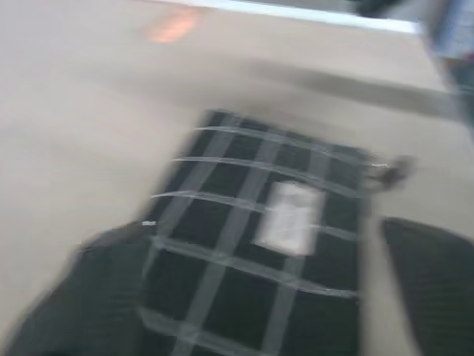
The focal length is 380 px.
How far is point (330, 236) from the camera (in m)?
0.22
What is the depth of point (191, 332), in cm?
16.2
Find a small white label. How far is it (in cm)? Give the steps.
Pixel: (286, 232)
Opposite edges: (266, 211), (315, 225)
Apparent span = sqrt((315 - 266)^2 + (225 - 211)^2) = 51 px
Real span ≈ 3.0 cm
Depth = focal length * real span / apparent span = 380 * 3.0 / 51 = 22.4 cm
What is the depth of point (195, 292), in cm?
17.8
